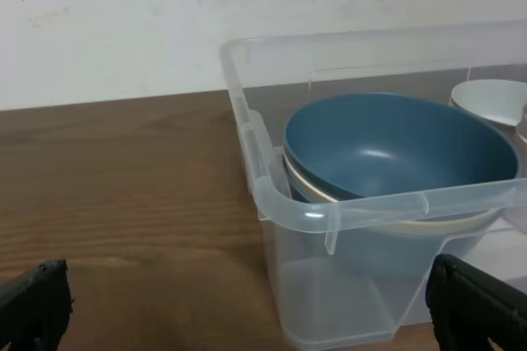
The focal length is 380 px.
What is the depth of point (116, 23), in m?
0.554
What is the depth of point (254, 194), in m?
0.178
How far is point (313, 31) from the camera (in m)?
0.593
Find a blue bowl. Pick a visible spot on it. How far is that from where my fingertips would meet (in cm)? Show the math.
Where the fingertips would meet: pixel (237, 276), depth: about 9.5 cm
Blue bowl: pixel (394, 149), depth: about 34.8 cm
Forward = object depth - fingertip depth = 34.8 - 9.5 = 25.3 cm
Right of the fingertips: about 14.3 cm
Down from the fingertips: about -2.9 cm
Distance = sqrt(forward^2 + right^2 + down^2) = sqrt(25.3^2 + 14.3^2 + (-2.9)^2) = 29.2 cm
